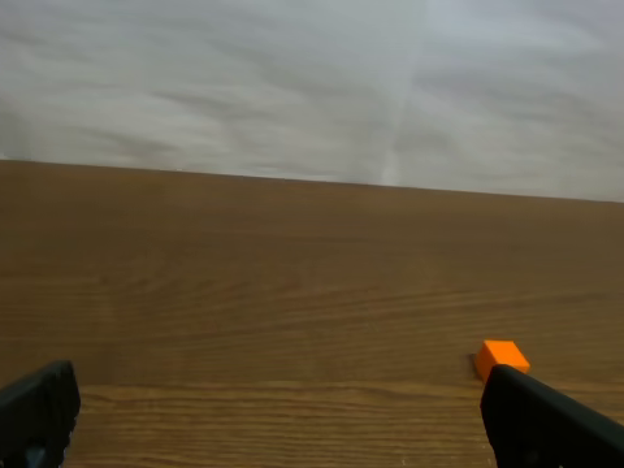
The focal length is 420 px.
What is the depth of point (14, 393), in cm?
7.9
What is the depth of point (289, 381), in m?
0.316
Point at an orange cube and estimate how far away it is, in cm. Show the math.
Pixel: (499, 351)
Endpoints: (476, 364), (520, 353)
Apparent size = sqrt((520 - 476)^2 + (364 - 353)^2) = 45 px
Actual size ≈ 3.4 cm
Depth = focal length * actual size / apparent size = 420 * 3.4 / 45 = 31.7 cm
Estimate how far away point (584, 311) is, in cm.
43.8
